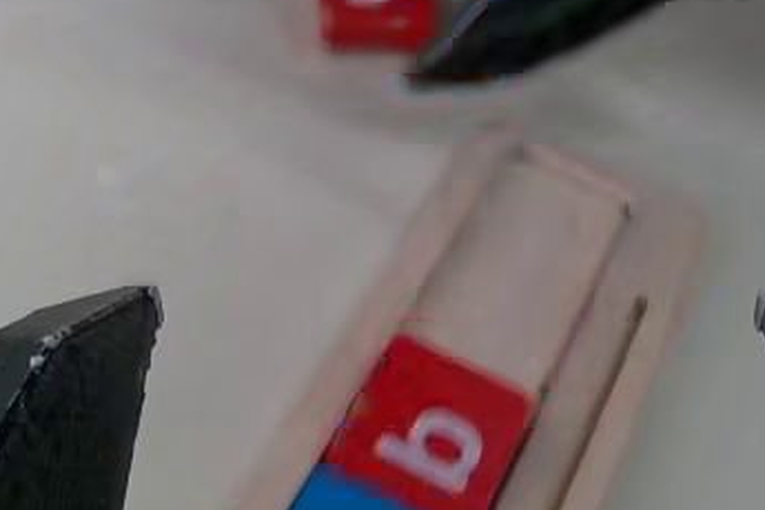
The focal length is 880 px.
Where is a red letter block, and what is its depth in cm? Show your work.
Pixel: (433, 433)
Edges: (359, 397), (506, 471)
Span in the image = √((506 - 359)² + (471 - 397)²) = 165 px
Actual span ≈ 3.0 cm
Depth = focal length × actual span / span in the image = 880 × 3.0 / 165 = 16.0 cm
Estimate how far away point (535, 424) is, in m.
0.170
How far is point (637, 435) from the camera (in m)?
0.175
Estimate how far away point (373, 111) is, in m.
0.209
